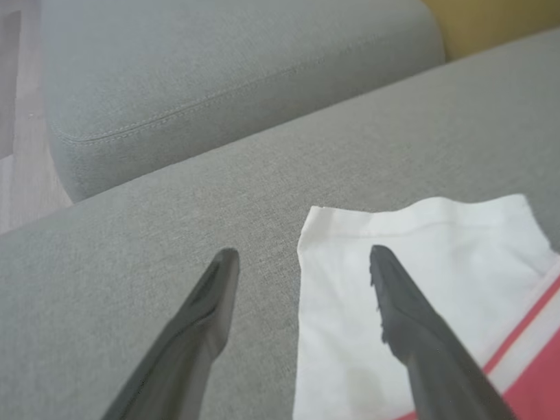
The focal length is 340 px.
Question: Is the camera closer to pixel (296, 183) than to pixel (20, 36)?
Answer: Yes.

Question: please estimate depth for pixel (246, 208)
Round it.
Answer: Looks like 23 cm.

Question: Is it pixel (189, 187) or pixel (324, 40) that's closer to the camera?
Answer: Closer: pixel (189, 187)

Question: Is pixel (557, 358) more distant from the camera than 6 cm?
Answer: Yes.

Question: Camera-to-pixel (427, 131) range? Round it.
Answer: I'd say 25 cm.

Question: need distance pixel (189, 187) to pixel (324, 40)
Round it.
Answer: Around 29 cm.

